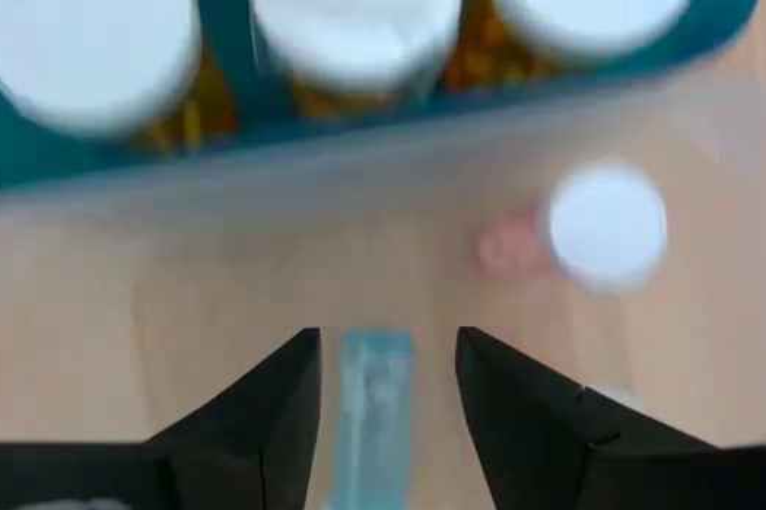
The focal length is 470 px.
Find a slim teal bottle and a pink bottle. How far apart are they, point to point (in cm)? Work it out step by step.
Slim teal bottle: at (375, 408), depth: about 16.3 cm
Pink bottle: at (604, 226), depth: about 10.2 cm
Offset in the image plane: about 7.4 cm
Depth offset = 16.3 - 10.2 = 6.1 cm
Distance = sqrt(offset in the image plane^2 + depth offset^2) = sqrt(7.4^2 + 6.1^2) = 9.6 cm
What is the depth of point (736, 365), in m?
0.165
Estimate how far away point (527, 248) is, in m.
0.162
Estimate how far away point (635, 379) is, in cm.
16.4
